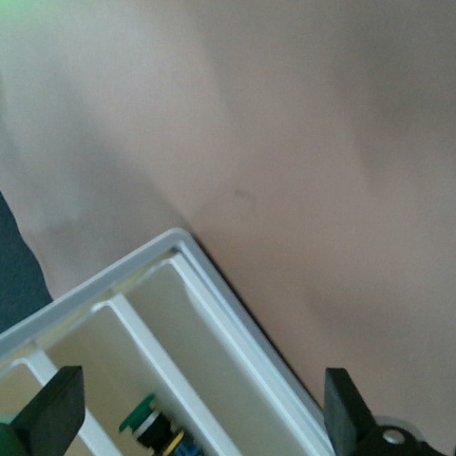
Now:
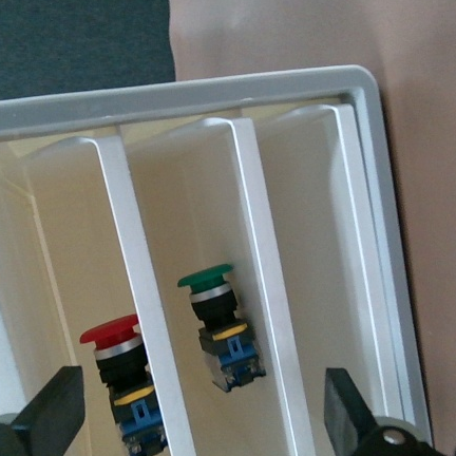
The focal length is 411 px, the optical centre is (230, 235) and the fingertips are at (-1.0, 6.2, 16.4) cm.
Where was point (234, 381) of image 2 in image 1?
out of view
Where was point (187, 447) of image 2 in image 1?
out of view
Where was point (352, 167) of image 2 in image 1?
[198, 290]
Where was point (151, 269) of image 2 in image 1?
[98, 425]
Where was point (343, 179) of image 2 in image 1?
[197, 300]
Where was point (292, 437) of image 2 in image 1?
out of view
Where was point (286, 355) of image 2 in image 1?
[217, 435]
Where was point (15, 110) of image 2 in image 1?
out of view
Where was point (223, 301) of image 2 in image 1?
[158, 424]
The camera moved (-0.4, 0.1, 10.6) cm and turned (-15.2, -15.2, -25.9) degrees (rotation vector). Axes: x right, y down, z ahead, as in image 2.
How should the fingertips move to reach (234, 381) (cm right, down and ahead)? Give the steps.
In image 1: out of view, so can't triangulate
Depth ≈ 26.3 cm
Right of the camera = (x − centre x) × depth ÷ focal length = (234 − 230) × 26.3 ÷ 411 = 0.3 cm
Down from the camera = (y − centre y) × depth ÷ focal length = (381 − 235) × 26.3 ÷ 411 = 9.3 cm
Offset = (right, down, depth) − fingertips = (0.3, 9.3, 26.3) − (-1.0, 6.2, 16.4) = (1.3, 3.1, 9.9) cm
Is that point where the fingertips would close? no
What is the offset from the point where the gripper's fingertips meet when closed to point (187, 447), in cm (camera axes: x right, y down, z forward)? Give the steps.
In image 1: out of view, so can't triangulate
Depth ≈ 19.6 cm
Right of the camera = (x − centre x) × depth ÷ focal length = (187 − 230) × 19.6 ÷ 411 = -2.1 cm
Down from the camera = (y − centre y) × depth ÷ focal length = (447 − 235) × 19.6 ÷ 411 = 10.1 cm
Offset = (right, down, depth) − fingertips = (-2.1, 10.1, 19.6) − (-1.0, 6.2, 16.4) = (-1.1, 3.9, 3.2) cm
Is that point where the fingertips would close? no
